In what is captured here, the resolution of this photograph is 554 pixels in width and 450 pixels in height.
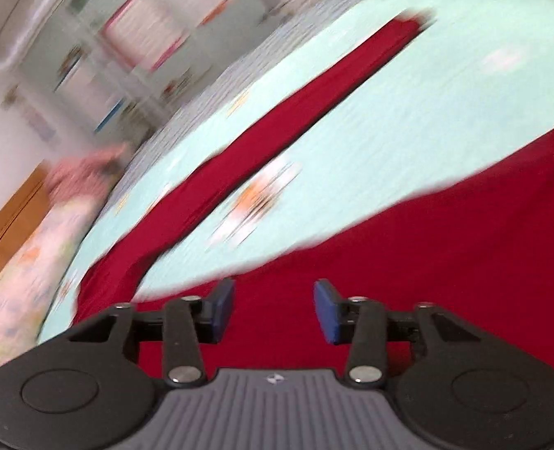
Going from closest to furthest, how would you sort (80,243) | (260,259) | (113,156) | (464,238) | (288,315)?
(464,238)
(288,315)
(260,259)
(80,243)
(113,156)

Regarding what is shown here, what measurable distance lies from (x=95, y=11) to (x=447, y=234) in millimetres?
2758

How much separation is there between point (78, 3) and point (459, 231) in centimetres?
286.3

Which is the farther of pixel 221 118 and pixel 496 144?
pixel 221 118

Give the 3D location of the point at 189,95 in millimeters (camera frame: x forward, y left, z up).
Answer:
(2278, 721, 1056)

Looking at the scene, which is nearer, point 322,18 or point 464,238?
point 464,238

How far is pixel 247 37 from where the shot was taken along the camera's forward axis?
2.031 m

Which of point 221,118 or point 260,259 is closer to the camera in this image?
point 260,259

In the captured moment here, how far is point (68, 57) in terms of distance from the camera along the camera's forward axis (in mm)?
1879

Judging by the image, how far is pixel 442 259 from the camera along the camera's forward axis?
6.59 inches

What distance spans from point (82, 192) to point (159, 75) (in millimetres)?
1334

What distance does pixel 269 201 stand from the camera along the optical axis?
349 mm

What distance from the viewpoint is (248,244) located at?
0.322 metres

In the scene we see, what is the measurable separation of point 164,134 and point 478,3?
4.436ft

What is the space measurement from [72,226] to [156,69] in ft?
5.169

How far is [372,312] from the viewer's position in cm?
8.7

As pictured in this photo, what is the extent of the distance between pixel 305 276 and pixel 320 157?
0.158 m

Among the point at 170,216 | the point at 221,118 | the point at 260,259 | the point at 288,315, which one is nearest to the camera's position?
the point at 288,315

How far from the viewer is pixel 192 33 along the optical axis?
1.959 m

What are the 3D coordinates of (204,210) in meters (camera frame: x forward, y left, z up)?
(0.441, 0.106, 0.021)

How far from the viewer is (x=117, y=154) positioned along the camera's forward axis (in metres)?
1.557

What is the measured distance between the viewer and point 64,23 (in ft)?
5.473

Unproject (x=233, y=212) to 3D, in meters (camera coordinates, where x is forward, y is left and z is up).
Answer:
(0.389, 0.056, 0.016)
